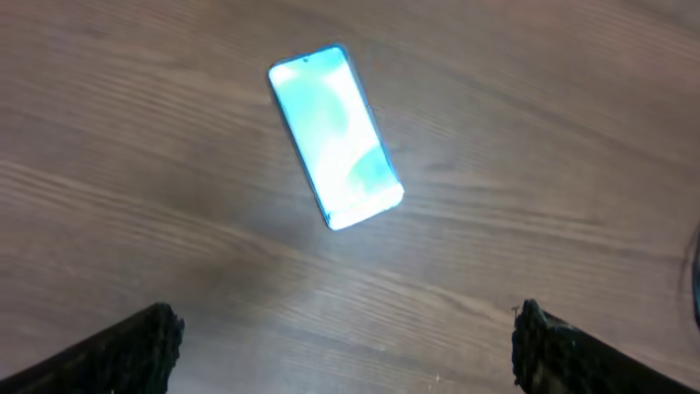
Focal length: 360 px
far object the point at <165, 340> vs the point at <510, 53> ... The point at <510, 53>.
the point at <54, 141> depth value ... 29.0 cm.
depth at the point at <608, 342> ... 38.6 cm.
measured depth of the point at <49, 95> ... 29.0 cm.
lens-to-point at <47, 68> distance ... 29.0 cm.
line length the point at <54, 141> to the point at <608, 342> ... 57.5 cm.
